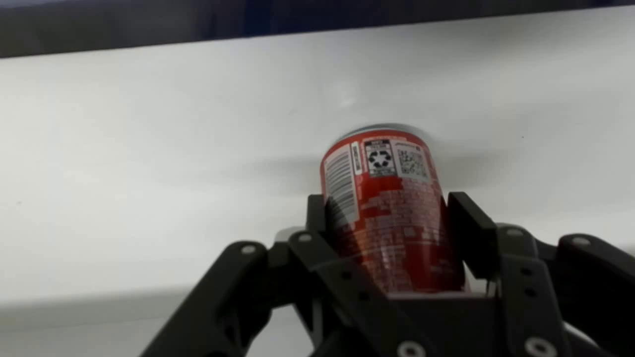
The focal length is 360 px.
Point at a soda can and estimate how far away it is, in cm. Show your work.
Pixel: (386, 198)
Edge pixels: (334, 229), (443, 200)
Size in the image = sqrt((443 - 334)**2 + (229 - 200)**2) = 113 px
True size ~ 4.8 cm
Depth = focal length * true size / size in the image = 360 * 4.8 / 113 = 15.3 cm
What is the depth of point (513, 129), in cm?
18.2
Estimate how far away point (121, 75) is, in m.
0.143
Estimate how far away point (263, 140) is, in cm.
17.5
